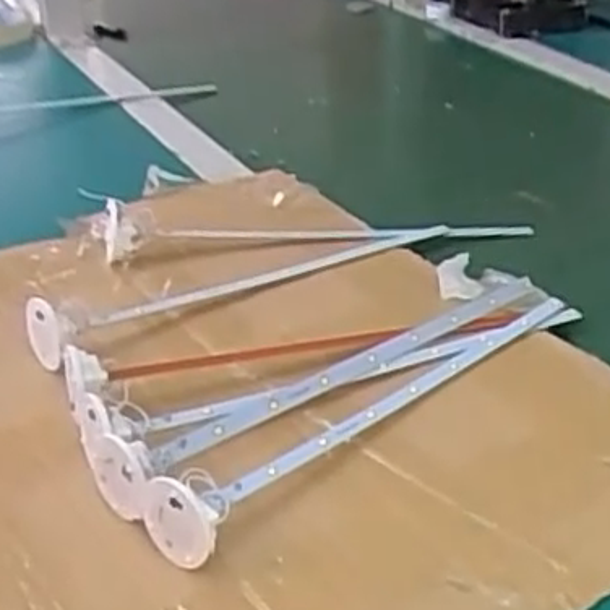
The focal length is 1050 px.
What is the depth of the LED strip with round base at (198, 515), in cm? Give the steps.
Edges: (173, 564), (550, 299)
True size ≈ 22.8 cm
Size in pixels = √((550 − 173)² + (564 − 299)²) = 461 px
Depth = focal length × true size / size in pixels = 1050 × 22.8 / 461 = 51.9 cm
